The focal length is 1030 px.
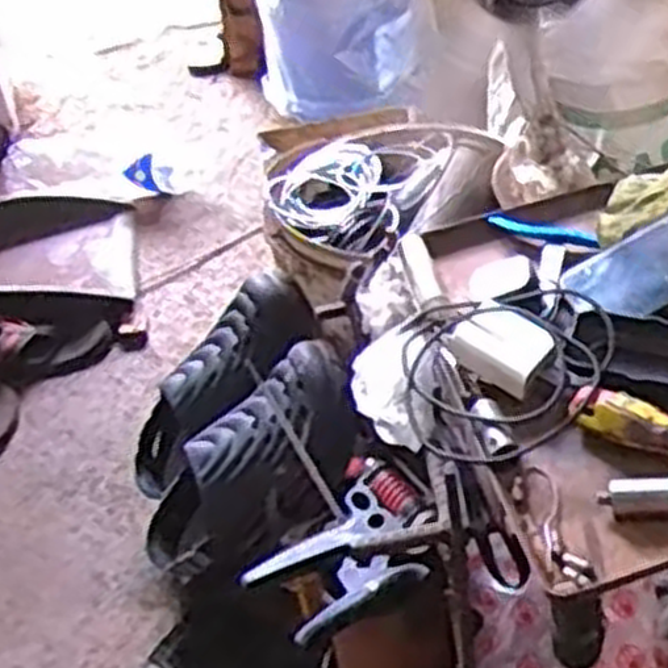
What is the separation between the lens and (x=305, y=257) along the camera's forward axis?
0.995 metres

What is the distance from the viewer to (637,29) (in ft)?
2.547

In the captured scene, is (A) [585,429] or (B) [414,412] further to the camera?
(B) [414,412]

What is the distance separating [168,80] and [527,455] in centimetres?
151.0

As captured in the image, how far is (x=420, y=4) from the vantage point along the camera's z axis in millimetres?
1546

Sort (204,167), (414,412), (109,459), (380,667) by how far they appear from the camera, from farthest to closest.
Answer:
(204,167) → (109,459) → (380,667) → (414,412)

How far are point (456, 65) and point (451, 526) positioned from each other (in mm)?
1070

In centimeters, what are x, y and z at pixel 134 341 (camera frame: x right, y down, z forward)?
(-24.4, 0.2, 137.5)

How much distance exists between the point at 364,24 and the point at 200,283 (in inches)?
18.37

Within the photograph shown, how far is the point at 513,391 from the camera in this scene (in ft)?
2.304

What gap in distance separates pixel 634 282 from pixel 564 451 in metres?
0.153

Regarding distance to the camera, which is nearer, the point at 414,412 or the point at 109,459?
the point at 414,412

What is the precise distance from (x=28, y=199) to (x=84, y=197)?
0.088 metres

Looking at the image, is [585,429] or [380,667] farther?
[380,667]

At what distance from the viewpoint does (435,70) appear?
1595 millimetres

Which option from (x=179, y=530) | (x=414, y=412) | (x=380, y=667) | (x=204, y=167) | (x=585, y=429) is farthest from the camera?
(x=204, y=167)

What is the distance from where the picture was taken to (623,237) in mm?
783

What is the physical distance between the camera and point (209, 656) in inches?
39.56

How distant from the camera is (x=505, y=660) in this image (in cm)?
82.2

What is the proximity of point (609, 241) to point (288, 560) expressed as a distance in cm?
35.7

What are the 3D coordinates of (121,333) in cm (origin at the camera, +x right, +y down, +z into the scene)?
(-26.0, -0.8, 137.3)

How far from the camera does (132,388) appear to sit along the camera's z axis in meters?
1.340

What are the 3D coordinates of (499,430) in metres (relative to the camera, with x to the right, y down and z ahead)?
(0.106, 0.061, 0.668)
